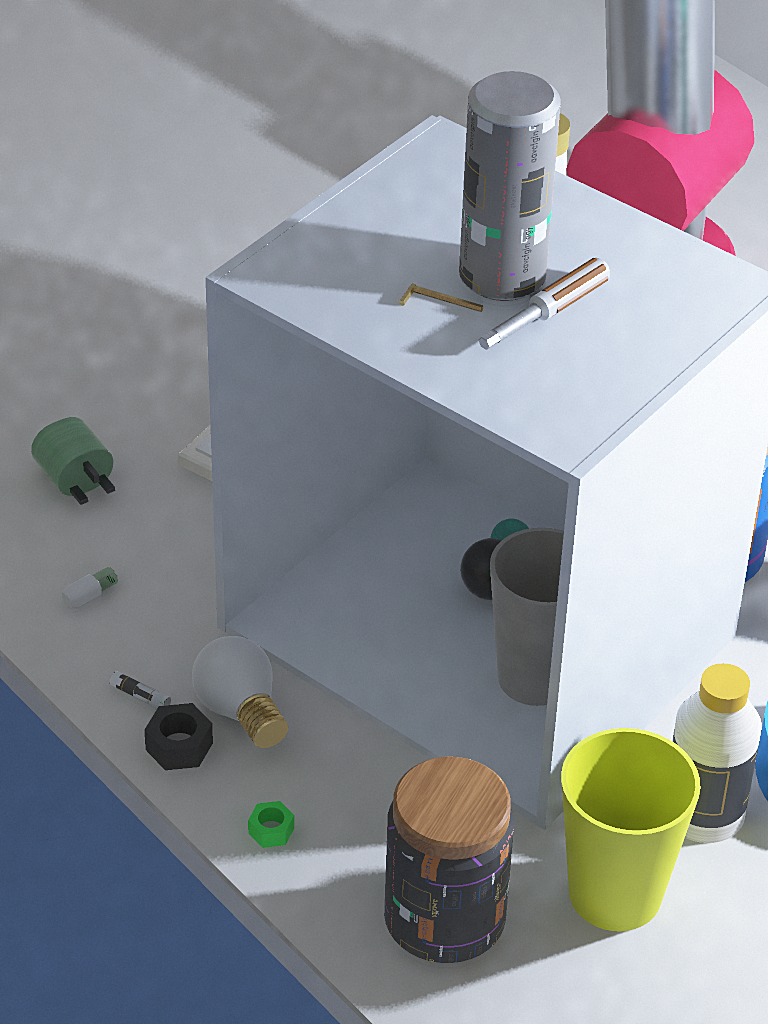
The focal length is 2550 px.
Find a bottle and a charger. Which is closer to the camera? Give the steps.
Bottle: pixel (720, 750), depth ≈ 157.0 cm
Charger: pixel (73, 458), depth ≈ 182.4 cm
Compare the depths: 157.0 < 182.4
Closer: bottle
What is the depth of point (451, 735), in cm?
168.1
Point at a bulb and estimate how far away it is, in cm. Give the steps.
Location: (240, 687)
Opposite edges: (200, 651), (281, 714)
Apparent span = sqrt((281 - 200)^2 + (714 - 651)^2) = 103 px
True span ≈ 7.0 cm
Depth = focal length * true span / apparent span = 2550 * 7.0 / 103 = 173.3 cm
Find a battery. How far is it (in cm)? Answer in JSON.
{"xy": [139, 690], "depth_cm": 170.1}
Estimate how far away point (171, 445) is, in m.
1.89
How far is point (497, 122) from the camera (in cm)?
144.5
